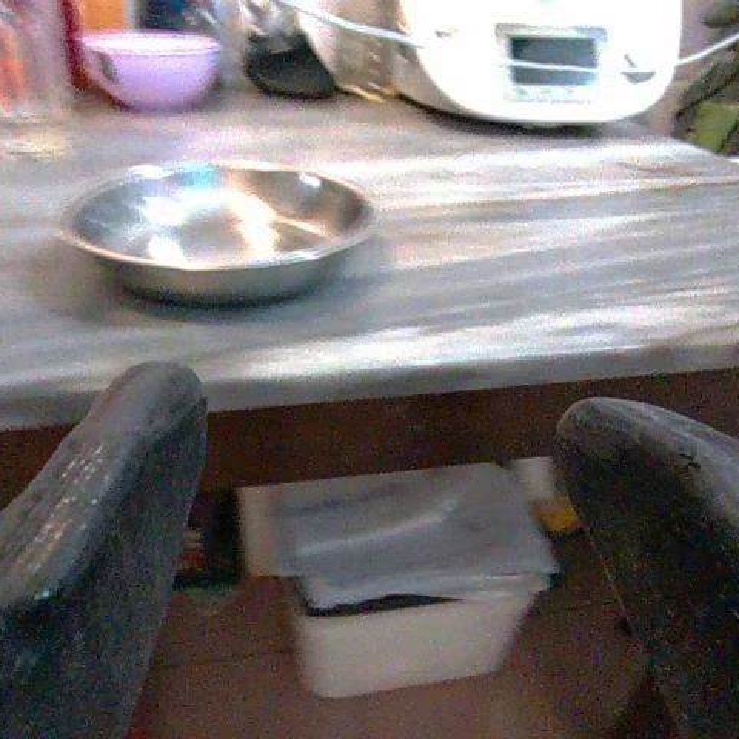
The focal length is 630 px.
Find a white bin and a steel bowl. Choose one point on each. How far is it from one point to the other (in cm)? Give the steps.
White bin: pixel (396, 578), depth ≈ 75.0 cm
Steel bowl: pixel (217, 230), depth ≈ 36.0 cm
Gap in the image plane ≈ 35.7 cm
Depth gap = 75.0 - 36.0 = 39.0 cm
Straight-line distance = sqrt(gap in the image plane^2 + depth gap^2) = sqrt(35.7^2 + 39.0^2) = 52.9 cm
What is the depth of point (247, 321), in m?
0.291
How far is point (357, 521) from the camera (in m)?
0.797
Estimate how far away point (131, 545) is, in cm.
7.0
